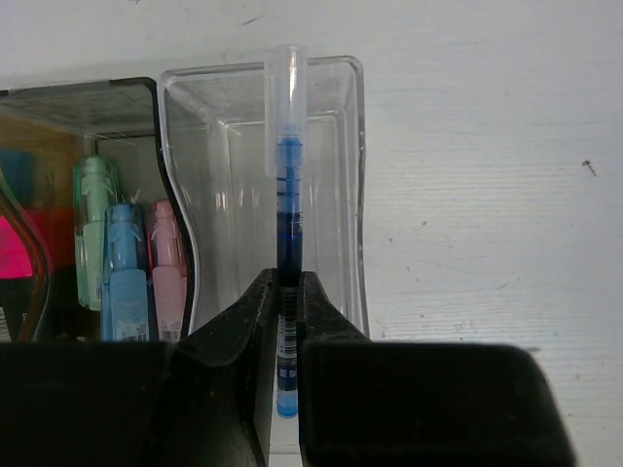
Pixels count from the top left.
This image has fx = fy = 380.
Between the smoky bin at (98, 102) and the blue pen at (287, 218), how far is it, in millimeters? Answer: 107
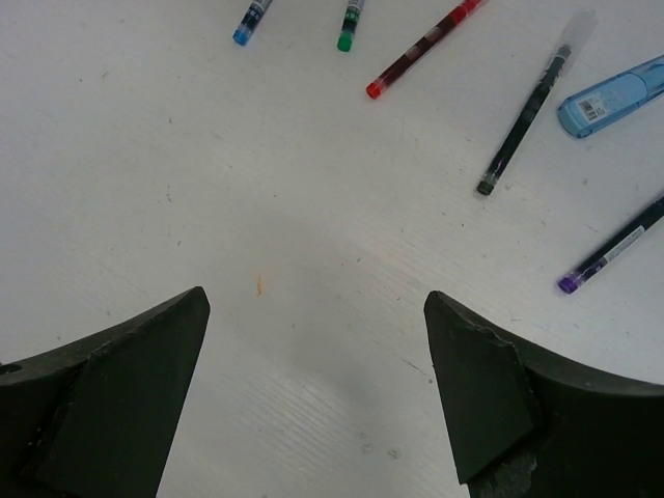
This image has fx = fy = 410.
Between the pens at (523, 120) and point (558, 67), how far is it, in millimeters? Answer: 44
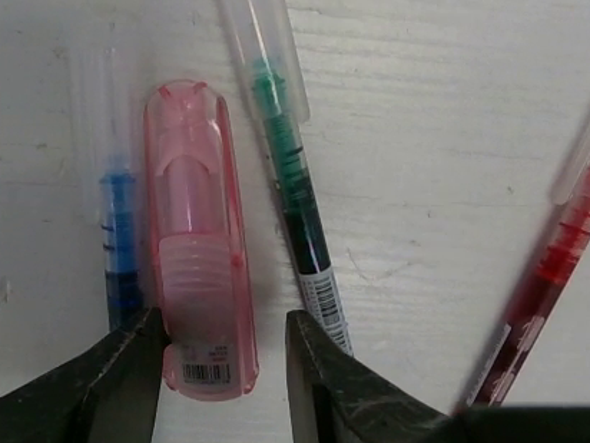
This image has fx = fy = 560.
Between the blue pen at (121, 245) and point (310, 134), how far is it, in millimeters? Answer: 58
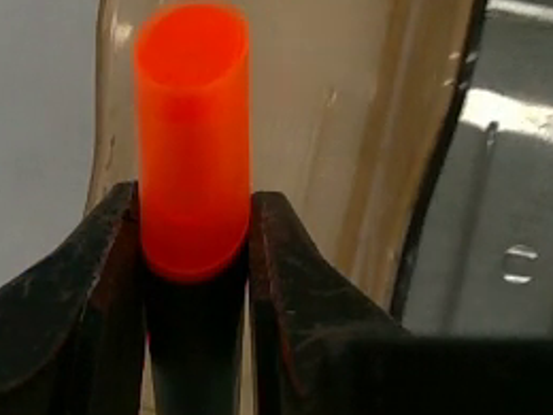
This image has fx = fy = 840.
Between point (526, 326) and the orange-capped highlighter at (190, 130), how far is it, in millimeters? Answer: 179
